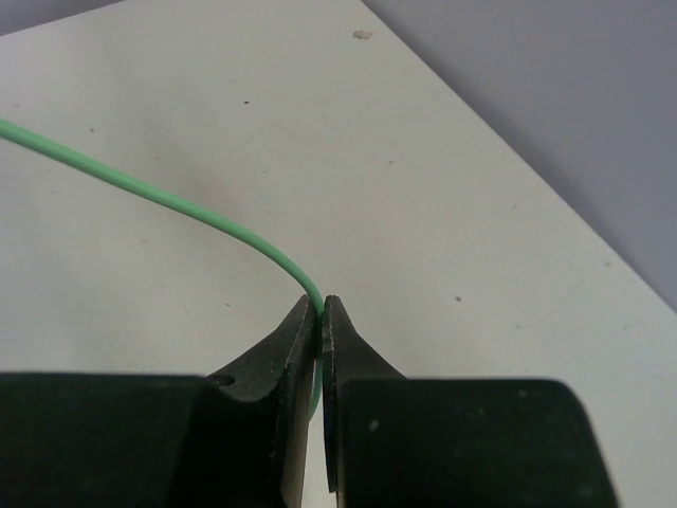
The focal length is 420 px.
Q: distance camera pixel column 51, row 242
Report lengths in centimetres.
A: 48.3 cm
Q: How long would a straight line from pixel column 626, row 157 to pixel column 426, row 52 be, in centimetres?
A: 34.2 cm
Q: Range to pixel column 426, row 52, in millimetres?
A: 654 mm
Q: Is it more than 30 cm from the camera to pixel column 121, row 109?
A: yep
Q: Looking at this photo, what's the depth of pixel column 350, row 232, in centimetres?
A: 51.2 cm
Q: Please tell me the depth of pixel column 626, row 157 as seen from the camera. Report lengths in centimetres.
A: 46.1 cm
